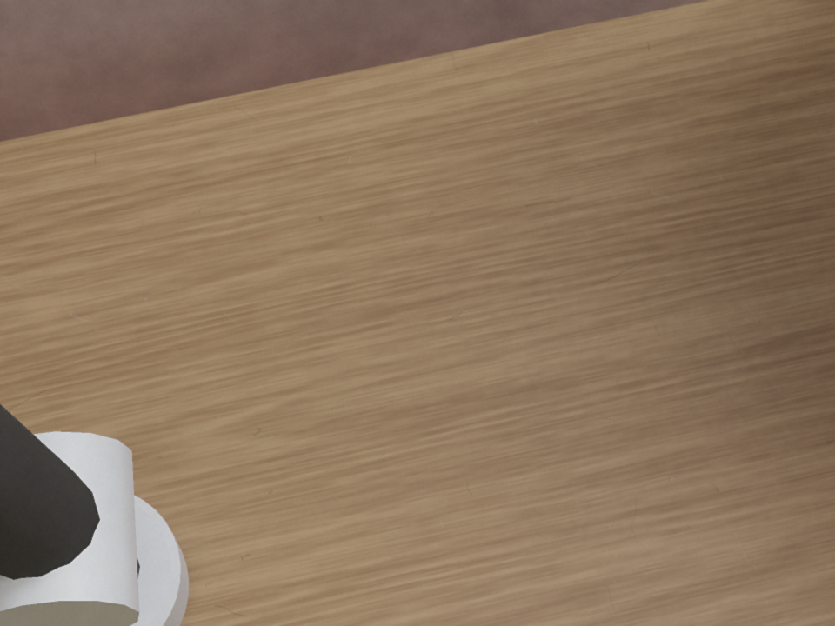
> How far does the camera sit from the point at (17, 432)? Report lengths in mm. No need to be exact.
542
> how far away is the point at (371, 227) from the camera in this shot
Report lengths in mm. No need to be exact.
800
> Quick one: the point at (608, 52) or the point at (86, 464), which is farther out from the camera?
point at (608, 52)
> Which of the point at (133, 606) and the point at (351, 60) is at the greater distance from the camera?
point at (351, 60)
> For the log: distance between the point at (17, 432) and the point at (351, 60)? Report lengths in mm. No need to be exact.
524
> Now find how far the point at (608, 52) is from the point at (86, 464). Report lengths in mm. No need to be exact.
386
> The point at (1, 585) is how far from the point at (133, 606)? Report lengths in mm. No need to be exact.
53
